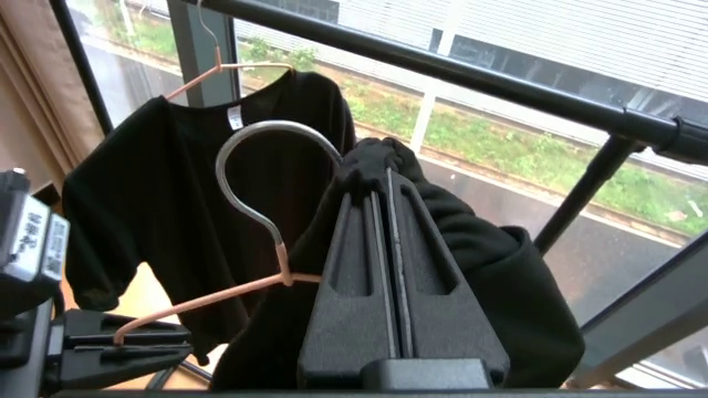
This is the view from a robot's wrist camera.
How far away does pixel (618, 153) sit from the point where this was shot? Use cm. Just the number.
27.2
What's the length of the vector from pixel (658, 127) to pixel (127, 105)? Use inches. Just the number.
40.1
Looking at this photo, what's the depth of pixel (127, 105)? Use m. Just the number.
0.885
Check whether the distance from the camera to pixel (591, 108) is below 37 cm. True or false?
true
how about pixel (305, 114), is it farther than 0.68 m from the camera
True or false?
false
